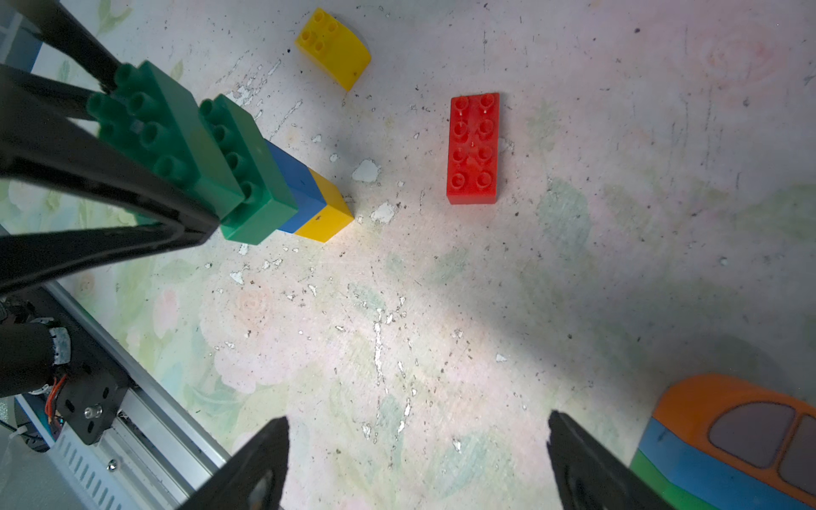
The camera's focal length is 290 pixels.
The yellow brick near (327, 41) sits 22.1 centimeters from the camera.
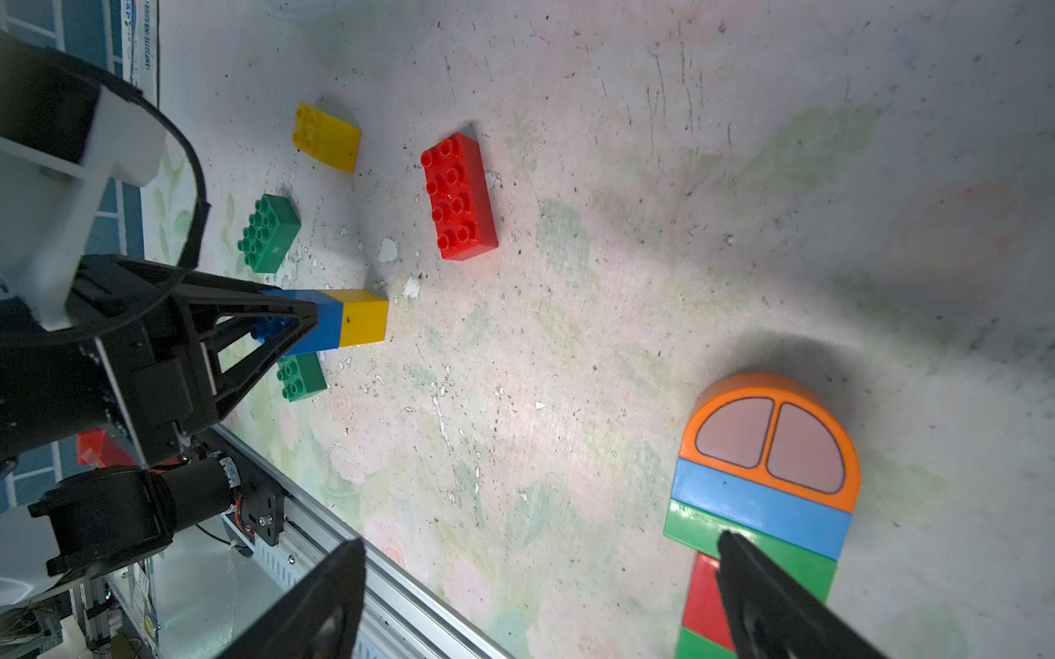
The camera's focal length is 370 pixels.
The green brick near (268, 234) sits 33.4 centimeters from the camera.
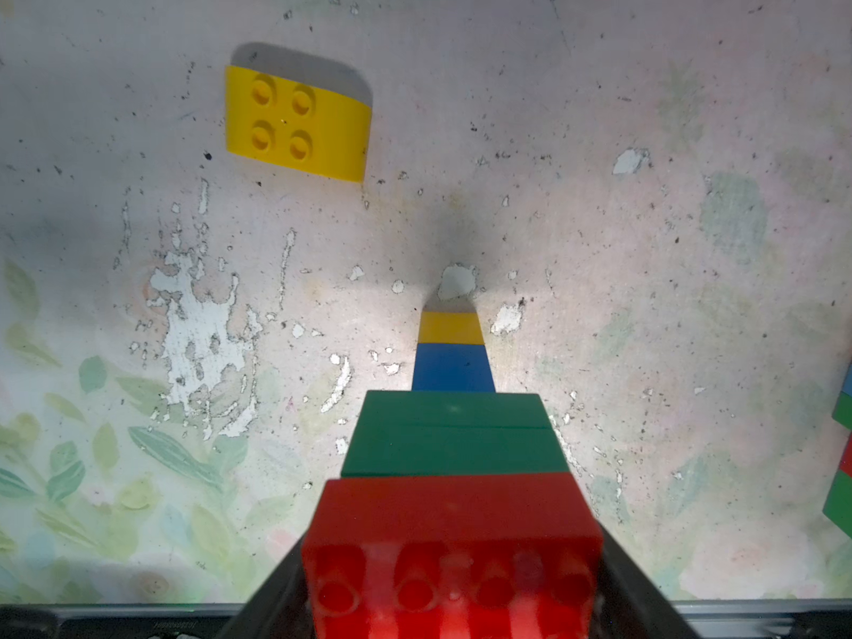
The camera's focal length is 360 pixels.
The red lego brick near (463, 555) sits 6.5 centimeters from the camera.
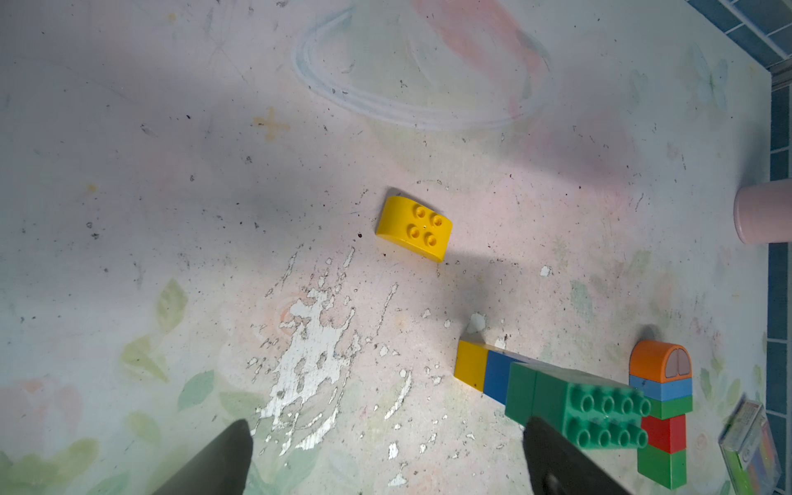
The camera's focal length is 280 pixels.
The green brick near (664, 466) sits 31.6 centimeters from the camera.
